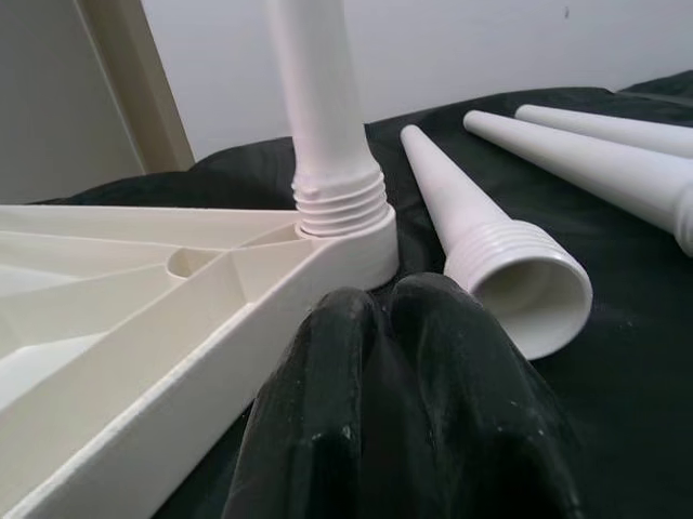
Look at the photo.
Question: What's the 3D distance the spot at (437, 313) to the spot at (457, 369)?
Answer: 1.4 centimeters.

Question: What is the distance between the camera and the spot at (677, 81)?
Answer: 57.3 centimeters.

Question: In this picture, how far from the camera is the spot at (374, 203)?
Answer: 22.1 centimeters.

Question: The spot at (460, 131) — depth?
Answer: 53.9 centimeters.

Question: distance from camera to the spot at (609, 78)?
Answer: 57.5 centimeters.

Question: Is it the case that the spot at (492, 104) is closer to the camera than the spot at (437, 313)? Answer yes or no.
Answer: No.

Question: Checking: how far is the spot at (457, 369) from my camera right now?
Answer: 6.4 centimeters.

